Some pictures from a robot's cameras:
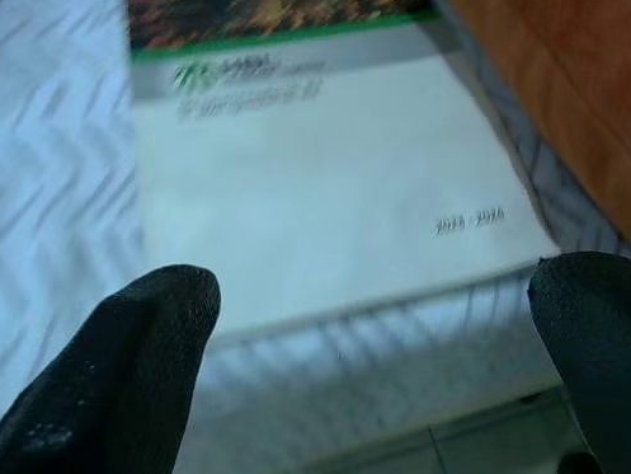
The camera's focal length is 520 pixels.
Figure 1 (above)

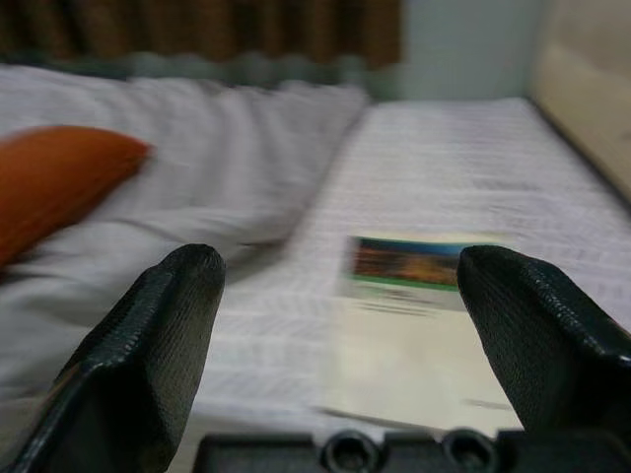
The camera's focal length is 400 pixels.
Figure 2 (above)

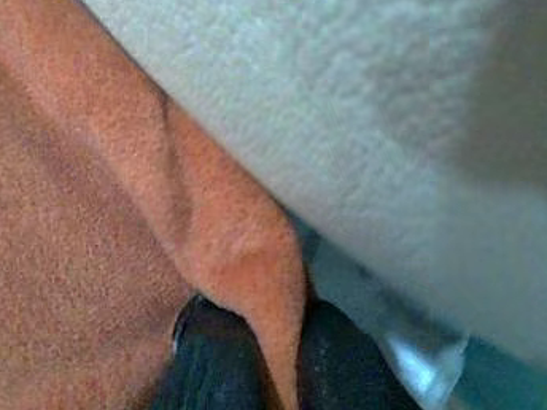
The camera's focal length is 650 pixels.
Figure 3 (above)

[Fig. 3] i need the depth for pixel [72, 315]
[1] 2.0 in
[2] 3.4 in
[2] 3.4 in
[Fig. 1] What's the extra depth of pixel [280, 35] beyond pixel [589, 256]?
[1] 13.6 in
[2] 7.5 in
[2] 7.5 in
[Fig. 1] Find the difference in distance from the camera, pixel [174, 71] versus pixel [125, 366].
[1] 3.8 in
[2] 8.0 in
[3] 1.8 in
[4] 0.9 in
[2] 8.0 in
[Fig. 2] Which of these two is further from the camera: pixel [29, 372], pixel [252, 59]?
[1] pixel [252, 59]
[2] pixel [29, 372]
[1] pixel [252, 59]
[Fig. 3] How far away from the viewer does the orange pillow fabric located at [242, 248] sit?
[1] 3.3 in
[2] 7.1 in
[1] 3.3 in
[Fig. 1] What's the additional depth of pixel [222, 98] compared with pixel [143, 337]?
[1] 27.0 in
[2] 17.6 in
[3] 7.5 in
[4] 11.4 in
[3] 7.5 in
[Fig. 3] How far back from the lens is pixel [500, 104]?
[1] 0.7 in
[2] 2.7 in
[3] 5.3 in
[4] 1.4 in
[2] 2.7 in
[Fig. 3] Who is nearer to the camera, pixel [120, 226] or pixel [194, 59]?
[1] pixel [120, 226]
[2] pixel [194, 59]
[2] pixel [194, 59]
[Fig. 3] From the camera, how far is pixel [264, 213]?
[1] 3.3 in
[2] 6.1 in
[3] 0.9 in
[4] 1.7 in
[1] 3.3 in
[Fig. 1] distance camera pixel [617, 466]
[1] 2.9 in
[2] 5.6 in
[1] 2.9 in
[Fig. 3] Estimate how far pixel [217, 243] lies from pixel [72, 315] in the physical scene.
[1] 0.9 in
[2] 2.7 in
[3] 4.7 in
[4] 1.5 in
[1] 0.9 in
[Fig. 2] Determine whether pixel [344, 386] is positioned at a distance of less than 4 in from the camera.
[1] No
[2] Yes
[1] No
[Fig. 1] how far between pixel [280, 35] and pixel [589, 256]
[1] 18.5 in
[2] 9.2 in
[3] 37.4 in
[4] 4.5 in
[2] 9.2 in
